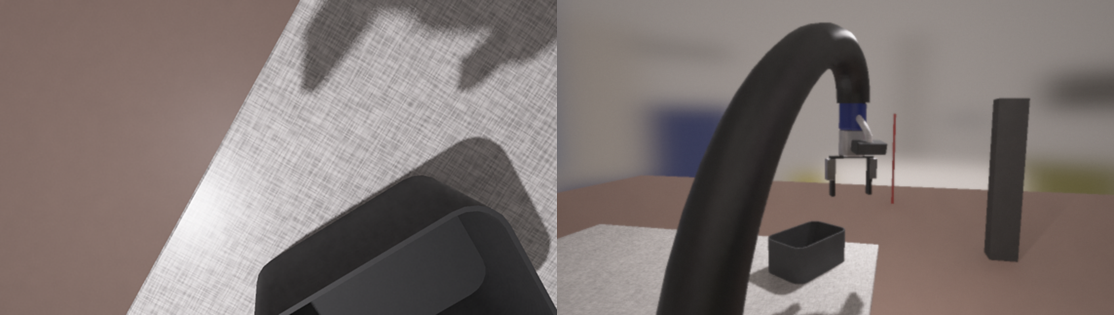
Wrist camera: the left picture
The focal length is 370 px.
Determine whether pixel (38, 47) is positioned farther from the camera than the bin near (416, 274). Yep
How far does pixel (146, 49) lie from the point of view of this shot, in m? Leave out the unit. 0.925
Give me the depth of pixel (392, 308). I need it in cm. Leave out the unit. 31.5
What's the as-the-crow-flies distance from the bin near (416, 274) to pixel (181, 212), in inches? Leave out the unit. 31.0
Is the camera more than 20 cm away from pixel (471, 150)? Yep
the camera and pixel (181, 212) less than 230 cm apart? Yep
